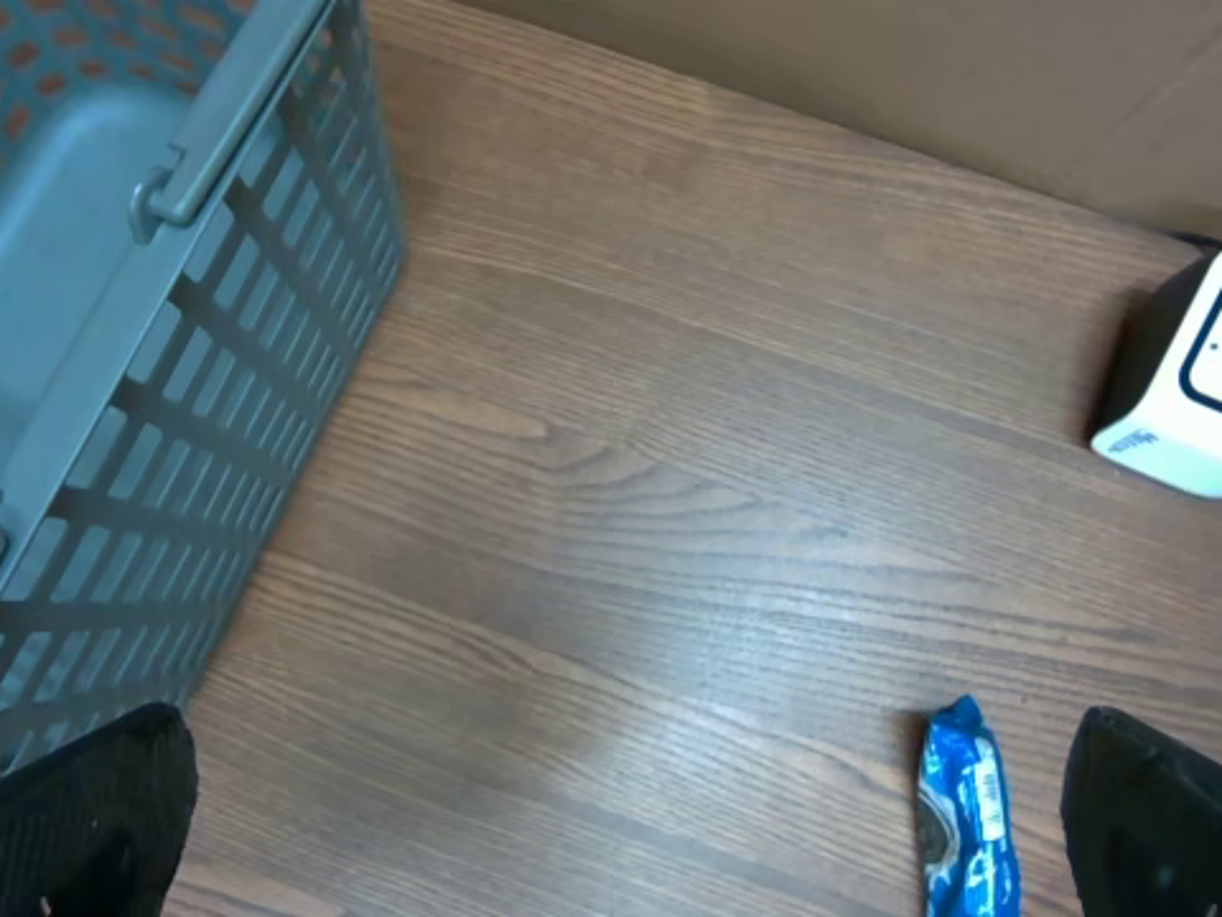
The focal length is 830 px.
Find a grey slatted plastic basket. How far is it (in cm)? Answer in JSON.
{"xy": [100, 230], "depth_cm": 49.1}
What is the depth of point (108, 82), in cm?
49.0
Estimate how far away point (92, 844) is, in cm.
7.7
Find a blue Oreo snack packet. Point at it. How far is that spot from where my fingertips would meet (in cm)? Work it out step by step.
Where the fingertips would meet: at (610, 755), depth ≈ 9.5 cm
Blue Oreo snack packet: at (966, 849), depth ≈ 42.6 cm
Ahead = object depth − fingertip depth = 42.6 − 9.5 = 33.1 cm
Right of the fingertips ≈ 18.1 cm
Down from the fingertips ≈ 16.7 cm
Distance = √(ahead² + right² + down²) = √(33.1² + 18.1² + 16.7²) = 41.3 cm
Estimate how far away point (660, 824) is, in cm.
44.9
